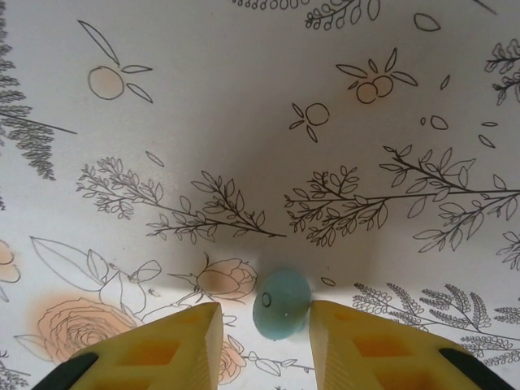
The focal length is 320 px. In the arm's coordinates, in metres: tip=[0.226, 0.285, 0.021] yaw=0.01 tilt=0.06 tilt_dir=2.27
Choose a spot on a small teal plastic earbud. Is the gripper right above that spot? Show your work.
Small teal plastic earbud: pixel (282, 302)
Going straight down, the gripper lands at: (266, 310)
Offset right in the image ≈ 0.005 m
Offset up in the image ≈ 0.002 m
Image right, in the arm's axes = (cos(yaw), sin(yaw)) = (cos(0.01), sin(0.01)) = (1.000, 0.010)
Image up, in the arm's axes = (-sin(yaw), cos(yaw)) = (-0.010, 1.000)
Move = offset right × image right + offset up × image up = 0.005 × (1.000, 0.010) + 0.002 × (-0.010, 1.000) = (0.005, 0.002) m
New position = tip + move = (0.226, 0.285) + (0.005, 0.002) = (0.231, 0.287) m
Distance to move = √(0.005² + 0.002²) = 0.005 m
Lined up (within 0.02 m)? 0.005 < 0.02, so yes
